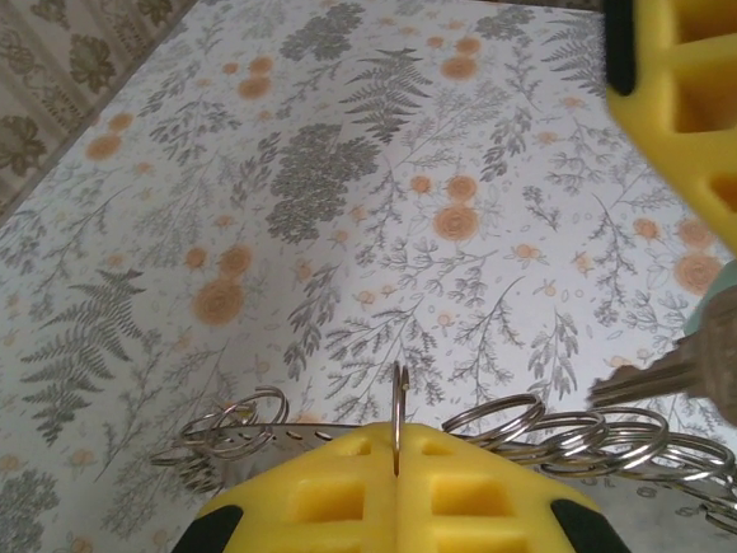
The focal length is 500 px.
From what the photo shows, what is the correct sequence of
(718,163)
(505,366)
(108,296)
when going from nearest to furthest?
(718,163) → (505,366) → (108,296)

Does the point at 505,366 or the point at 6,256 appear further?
the point at 6,256

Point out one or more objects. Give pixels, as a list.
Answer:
- keyring [399, 399]
- key [723, 370]

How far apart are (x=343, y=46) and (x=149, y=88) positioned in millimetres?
244

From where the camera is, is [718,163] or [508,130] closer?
[718,163]

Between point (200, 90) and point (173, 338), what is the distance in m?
0.324

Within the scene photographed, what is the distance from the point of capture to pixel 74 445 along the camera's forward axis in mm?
387

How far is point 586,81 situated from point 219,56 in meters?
0.441

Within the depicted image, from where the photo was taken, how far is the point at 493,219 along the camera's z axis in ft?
1.444

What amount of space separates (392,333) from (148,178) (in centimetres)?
31.9

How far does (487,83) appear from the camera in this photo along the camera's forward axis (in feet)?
1.746

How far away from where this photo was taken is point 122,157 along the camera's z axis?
55.0 centimetres

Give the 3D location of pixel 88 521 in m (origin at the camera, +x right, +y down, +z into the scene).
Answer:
(-0.197, 0.173, 0.356)

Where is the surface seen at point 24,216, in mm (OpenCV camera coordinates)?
(-356, -62, 521)

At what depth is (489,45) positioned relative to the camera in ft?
1.858

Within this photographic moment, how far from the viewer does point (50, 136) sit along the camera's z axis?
1.924ft

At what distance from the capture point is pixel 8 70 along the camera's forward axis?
1.728ft

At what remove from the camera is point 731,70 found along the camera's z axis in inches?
2.72
